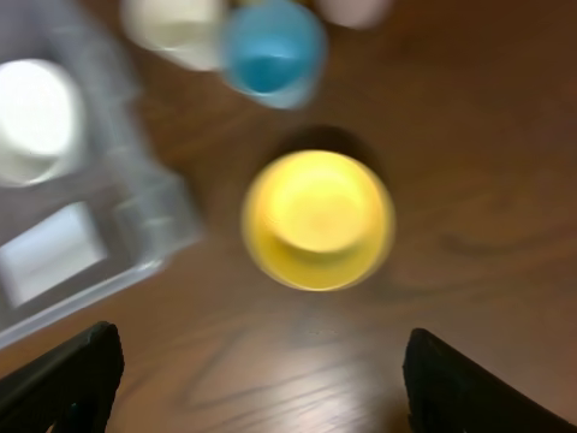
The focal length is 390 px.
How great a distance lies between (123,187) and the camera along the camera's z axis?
40.1 centimetres

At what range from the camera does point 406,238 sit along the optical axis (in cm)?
36.8

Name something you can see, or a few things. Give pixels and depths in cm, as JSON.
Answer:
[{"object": "yellow bowl", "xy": [317, 219], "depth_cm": 37.5}]

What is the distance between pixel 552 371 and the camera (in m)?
0.35

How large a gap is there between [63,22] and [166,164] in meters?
0.20

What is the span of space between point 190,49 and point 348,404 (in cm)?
35.1

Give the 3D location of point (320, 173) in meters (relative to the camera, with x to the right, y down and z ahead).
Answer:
(0.029, -0.040, 0.368)

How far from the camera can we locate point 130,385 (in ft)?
1.33

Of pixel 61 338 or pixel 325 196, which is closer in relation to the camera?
pixel 325 196

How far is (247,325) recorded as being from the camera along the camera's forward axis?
38.9 centimetres

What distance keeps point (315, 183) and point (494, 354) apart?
220 mm

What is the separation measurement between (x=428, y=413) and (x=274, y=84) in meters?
0.28

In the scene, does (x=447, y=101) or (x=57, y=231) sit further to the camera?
(x=57, y=231)

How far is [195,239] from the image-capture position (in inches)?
15.51

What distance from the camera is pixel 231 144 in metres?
0.39

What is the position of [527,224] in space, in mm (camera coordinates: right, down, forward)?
(207, 7, 355)

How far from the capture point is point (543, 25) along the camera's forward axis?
0.35m
